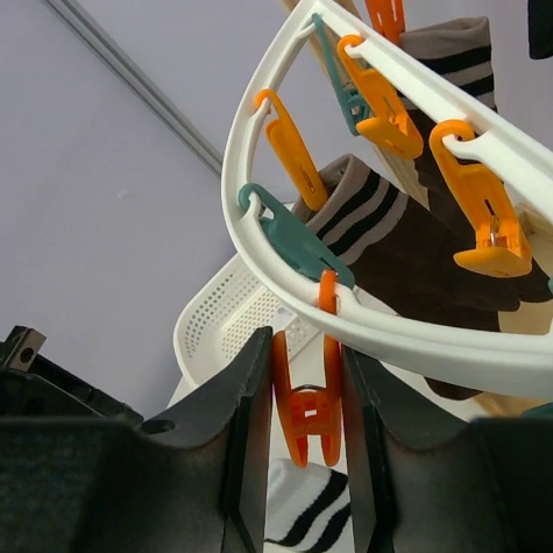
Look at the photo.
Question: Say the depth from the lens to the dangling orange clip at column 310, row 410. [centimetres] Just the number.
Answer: 13.6

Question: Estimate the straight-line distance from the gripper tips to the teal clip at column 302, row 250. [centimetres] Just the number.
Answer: 3.2

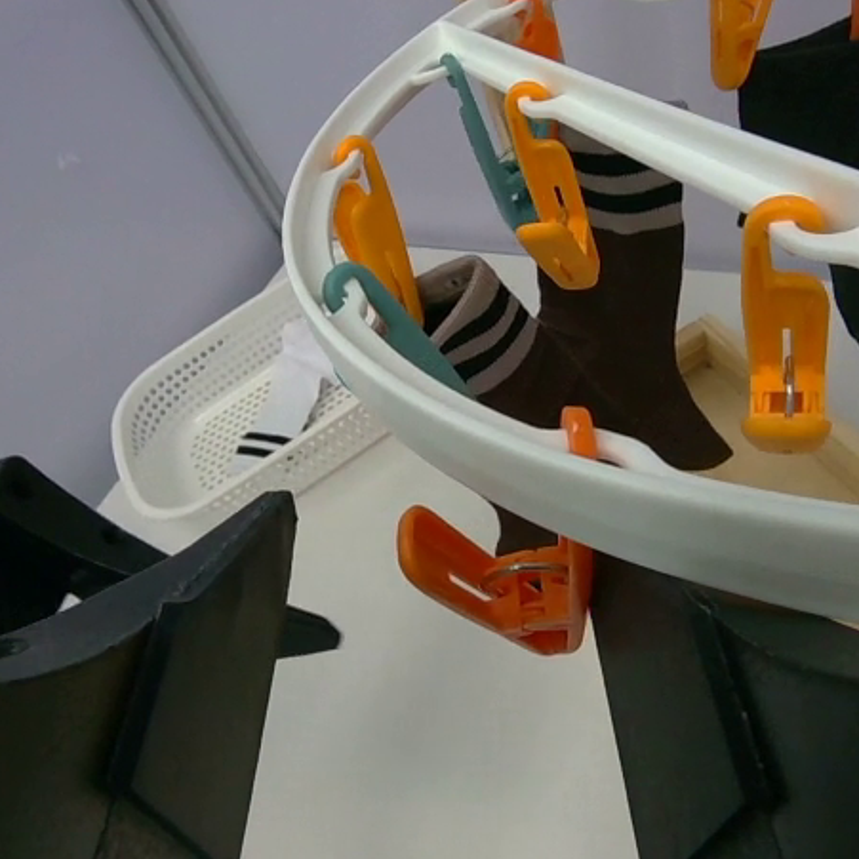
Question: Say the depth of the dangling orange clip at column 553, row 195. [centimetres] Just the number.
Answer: 22.4

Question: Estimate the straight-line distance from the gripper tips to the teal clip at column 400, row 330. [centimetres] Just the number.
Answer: 4.0

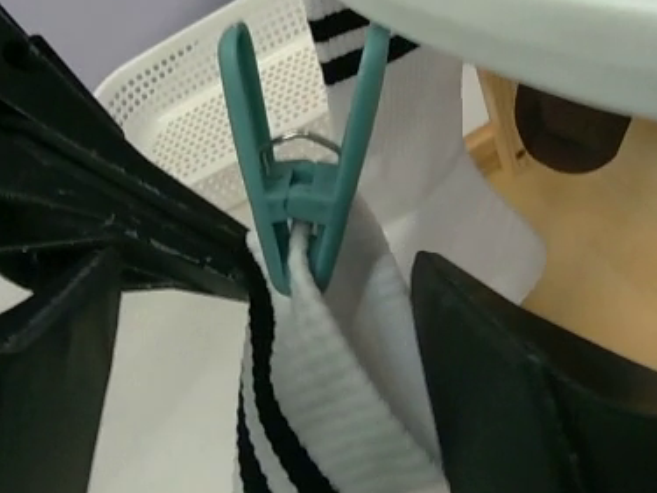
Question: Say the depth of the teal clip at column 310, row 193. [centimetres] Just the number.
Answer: 14.2

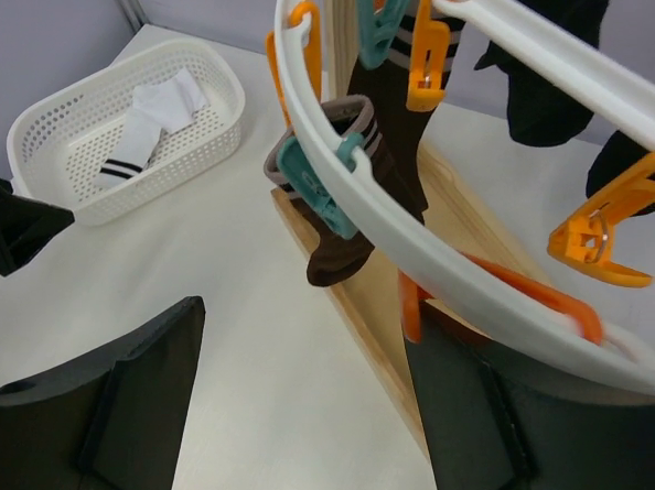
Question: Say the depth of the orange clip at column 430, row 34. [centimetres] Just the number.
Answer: 18.6

